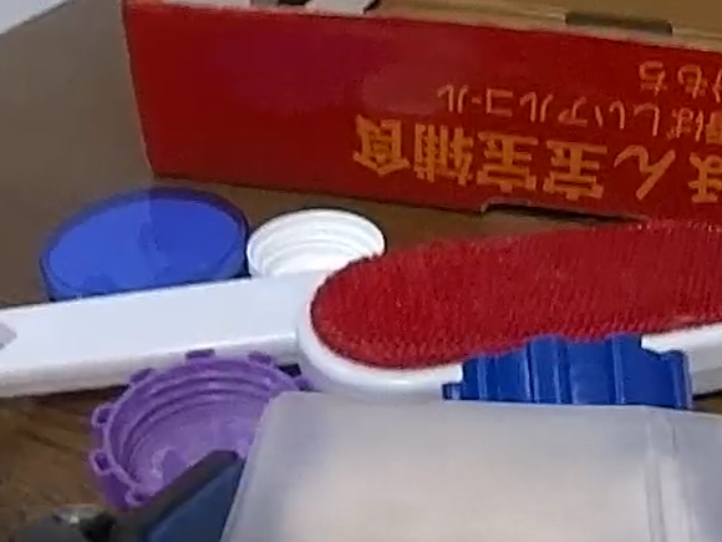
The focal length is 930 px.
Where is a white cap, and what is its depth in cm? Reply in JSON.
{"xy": [315, 242], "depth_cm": 27.2}
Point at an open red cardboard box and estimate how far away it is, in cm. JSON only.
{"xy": [589, 133], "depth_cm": 29.4}
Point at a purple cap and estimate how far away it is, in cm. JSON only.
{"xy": [178, 432], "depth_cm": 19.7}
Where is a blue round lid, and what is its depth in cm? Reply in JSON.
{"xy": [147, 239], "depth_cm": 27.3}
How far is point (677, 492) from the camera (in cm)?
12.0
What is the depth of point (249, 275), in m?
0.269
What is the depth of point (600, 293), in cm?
23.3
